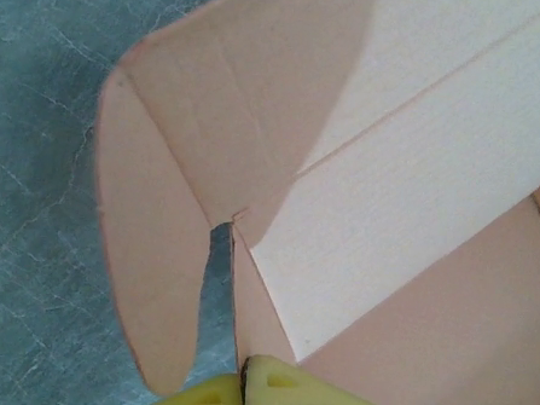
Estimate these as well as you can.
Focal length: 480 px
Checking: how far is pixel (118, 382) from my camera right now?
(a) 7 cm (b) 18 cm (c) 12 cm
(b) 18 cm
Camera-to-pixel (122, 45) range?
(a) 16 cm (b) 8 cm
(a) 16 cm
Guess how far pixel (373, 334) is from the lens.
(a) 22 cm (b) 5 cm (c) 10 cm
(a) 22 cm
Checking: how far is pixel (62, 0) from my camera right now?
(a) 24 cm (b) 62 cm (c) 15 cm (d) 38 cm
(c) 15 cm
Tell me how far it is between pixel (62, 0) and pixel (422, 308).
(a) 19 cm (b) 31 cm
(a) 19 cm
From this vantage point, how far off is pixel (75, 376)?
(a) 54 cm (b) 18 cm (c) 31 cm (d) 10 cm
(b) 18 cm
